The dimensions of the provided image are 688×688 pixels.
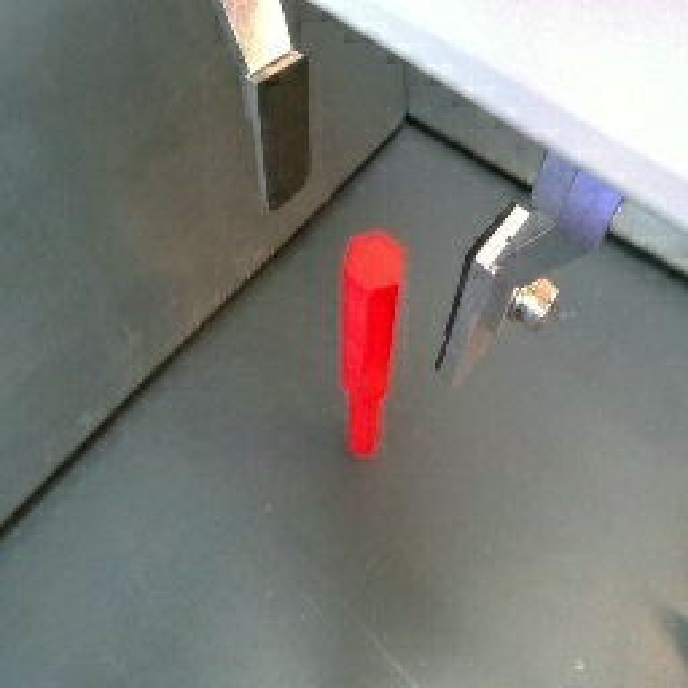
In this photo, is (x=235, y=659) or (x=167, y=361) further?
(x=167, y=361)

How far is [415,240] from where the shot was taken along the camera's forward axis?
0.297 m

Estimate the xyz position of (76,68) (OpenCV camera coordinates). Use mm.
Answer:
(-133, -107, 214)

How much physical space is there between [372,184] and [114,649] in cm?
27.1

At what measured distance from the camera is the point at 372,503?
210mm

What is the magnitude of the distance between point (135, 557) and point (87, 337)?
8.8 centimetres

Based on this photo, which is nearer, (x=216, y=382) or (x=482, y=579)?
(x=482, y=579)

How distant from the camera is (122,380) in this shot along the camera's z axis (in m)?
0.227

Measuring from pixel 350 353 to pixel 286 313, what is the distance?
0.108 metres

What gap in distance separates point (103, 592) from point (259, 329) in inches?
5.13

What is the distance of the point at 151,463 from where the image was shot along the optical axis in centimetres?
22.0

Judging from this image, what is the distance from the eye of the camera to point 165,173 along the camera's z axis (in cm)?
24.0

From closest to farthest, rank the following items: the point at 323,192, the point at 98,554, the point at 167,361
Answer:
the point at 98,554 < the point at 167,361 < the point at 323,192

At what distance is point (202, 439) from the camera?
227 mm

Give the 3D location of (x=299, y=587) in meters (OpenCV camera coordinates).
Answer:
(-0.017, 0.083, 0.192)

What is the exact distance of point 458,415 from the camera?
0.233m

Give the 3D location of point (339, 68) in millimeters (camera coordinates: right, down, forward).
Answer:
(3, -156, 312)

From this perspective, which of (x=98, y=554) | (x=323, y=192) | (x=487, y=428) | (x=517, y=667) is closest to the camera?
(x=517, y=667)

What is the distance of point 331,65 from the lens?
1.007 ft

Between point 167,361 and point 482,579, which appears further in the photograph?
point 167,361

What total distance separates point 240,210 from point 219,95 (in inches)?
2.11

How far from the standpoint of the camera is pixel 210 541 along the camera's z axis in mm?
202

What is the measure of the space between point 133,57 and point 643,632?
0.330 meters
